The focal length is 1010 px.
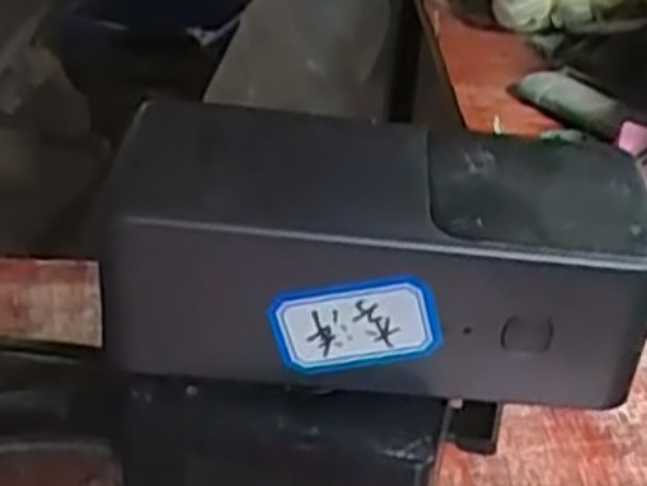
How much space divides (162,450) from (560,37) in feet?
1.48

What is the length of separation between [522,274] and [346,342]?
44 millimetres

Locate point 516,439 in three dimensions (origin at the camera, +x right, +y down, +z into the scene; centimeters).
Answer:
(5.9, 6.0, 30.5)

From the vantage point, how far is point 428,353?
237 mm

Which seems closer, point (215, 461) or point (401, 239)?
point (401, 239)

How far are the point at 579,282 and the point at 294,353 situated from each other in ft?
0.23

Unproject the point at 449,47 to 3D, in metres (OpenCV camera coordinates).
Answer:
(0.078, -0.120, 0.615)

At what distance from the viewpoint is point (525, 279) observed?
22.3 centimetres

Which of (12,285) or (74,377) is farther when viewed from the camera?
(12,285)

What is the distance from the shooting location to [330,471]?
0.788 feet

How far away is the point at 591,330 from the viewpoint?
231 mm

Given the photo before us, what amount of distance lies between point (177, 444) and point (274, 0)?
855mm

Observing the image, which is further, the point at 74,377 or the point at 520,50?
the point at 520,50

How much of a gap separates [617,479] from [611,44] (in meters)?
0.36

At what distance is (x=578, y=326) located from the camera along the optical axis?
230 millimetres

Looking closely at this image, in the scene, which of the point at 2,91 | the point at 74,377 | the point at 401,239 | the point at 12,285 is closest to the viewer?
the point at 401,239

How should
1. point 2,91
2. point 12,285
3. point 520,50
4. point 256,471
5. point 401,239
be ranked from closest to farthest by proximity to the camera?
1. point 401,239
2. point 256,471
3. point 12,285
4. point 520,50
5. point 2,91

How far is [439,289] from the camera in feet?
0.74

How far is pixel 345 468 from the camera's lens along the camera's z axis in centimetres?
23.9

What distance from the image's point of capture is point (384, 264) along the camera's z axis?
0.727 ft

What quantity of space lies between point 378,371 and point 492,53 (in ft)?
1.34

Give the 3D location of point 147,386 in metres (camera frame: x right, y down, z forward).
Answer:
(-0.042, 0.034, 0.247)

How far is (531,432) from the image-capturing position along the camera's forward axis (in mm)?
308
